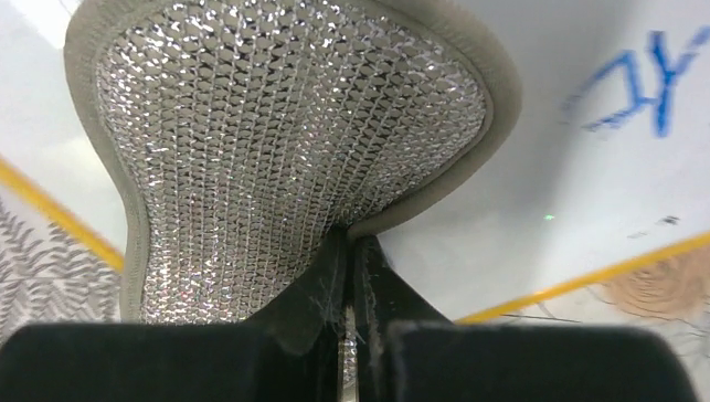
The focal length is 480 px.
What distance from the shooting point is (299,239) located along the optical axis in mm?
134

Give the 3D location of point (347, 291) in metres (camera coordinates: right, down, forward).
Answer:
(-0.002, 0.019, 0.103)

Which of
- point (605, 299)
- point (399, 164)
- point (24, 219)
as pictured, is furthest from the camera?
point (24, 219)

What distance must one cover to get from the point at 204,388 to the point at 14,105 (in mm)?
109

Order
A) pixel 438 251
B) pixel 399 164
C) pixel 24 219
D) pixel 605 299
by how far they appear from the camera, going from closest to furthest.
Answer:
pixel 399 164, pixel 438 251, pixel 605 299, pixel 24 219

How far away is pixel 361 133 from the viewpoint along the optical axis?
111 mm

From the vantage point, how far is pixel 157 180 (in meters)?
0.118

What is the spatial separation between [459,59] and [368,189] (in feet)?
0.133

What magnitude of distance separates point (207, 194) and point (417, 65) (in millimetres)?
61

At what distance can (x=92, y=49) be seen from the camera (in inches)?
3.72

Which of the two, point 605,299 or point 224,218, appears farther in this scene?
point 605,299

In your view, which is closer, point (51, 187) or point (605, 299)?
point (51, 187)

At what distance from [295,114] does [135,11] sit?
0.037 m

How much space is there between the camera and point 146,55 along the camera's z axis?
0.311ft

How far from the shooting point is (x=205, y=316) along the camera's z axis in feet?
0.477

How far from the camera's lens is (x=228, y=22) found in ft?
0.300

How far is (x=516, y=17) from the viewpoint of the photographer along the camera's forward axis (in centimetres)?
10.5

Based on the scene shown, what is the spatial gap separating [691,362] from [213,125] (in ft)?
0.666

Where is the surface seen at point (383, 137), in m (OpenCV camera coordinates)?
(0.007, -0.015, 0.113)

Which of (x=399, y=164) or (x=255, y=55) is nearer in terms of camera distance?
(x=255, y=55)

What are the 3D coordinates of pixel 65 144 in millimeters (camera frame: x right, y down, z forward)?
(-72, -14, 117)

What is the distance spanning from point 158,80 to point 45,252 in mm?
230

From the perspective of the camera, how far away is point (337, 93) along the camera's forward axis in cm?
10.4
